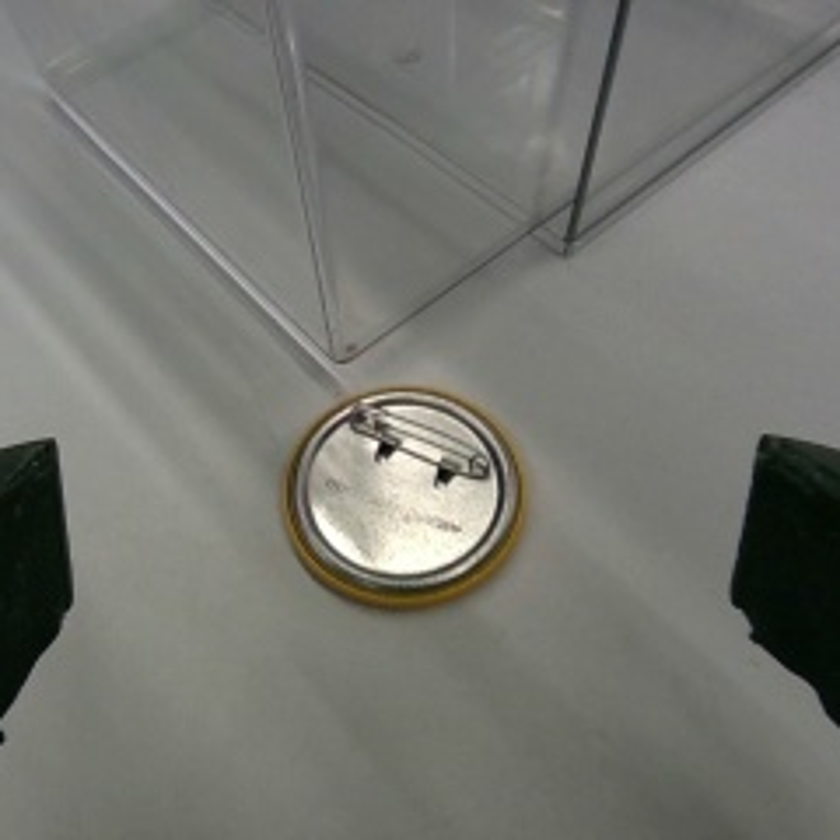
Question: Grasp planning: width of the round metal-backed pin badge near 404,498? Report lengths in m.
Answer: 0.044 m.

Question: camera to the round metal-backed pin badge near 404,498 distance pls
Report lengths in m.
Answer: 0.140 m.

